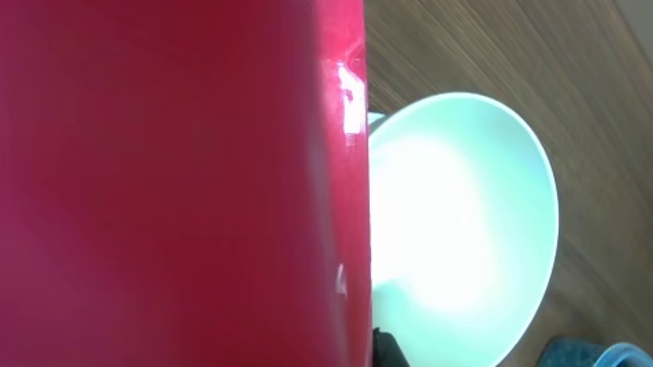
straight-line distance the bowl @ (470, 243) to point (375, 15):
17.3 centimetres.
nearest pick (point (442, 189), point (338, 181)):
Point (338, 181).
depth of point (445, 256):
30.5 centimetres.
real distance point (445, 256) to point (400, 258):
3.3 centimetres.
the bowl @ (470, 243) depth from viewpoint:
30.2 centimetres.
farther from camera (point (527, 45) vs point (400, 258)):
Point (527, 45).
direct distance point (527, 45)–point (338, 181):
36.2 centimetres.
